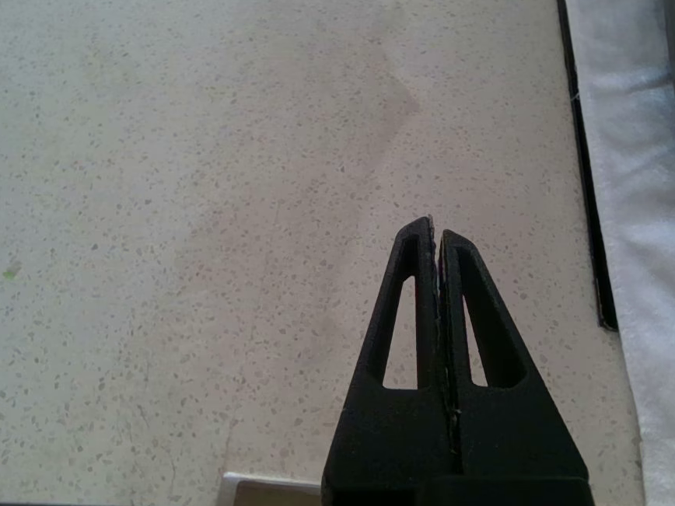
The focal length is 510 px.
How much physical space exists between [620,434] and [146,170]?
0.322 m

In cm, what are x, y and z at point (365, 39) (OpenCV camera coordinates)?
(2.3, -16.9, 40.2)

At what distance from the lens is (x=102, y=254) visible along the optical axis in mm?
312

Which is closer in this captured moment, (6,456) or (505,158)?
(6,456)

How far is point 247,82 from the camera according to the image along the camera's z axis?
380 millimetres

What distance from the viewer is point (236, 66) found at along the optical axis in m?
0.390

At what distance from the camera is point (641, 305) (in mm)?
278

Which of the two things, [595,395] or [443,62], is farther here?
[443,62]

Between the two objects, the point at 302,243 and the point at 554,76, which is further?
the point at 554,76

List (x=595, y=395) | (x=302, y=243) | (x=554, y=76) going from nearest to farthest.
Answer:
(x=595, y=395)
(x=302, y=243)
(x=554, y=76)

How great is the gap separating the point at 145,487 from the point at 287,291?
0.120 metres

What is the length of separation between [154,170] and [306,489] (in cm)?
21.9

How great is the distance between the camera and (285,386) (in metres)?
0.271

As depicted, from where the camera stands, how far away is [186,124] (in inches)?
14.15

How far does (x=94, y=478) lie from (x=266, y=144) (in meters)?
0.218

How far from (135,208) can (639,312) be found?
309 mm

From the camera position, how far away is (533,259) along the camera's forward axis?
0.296 meters

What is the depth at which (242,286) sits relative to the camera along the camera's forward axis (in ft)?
0.977

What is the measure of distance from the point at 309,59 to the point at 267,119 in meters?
0.069

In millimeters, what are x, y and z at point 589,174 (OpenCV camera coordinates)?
(166, -52, 321)

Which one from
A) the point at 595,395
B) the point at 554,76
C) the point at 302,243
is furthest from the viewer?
the point at 554,76

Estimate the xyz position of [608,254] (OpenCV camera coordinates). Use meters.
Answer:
(0.164, 0.001, 0.293)

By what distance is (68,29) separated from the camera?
1.371 feet
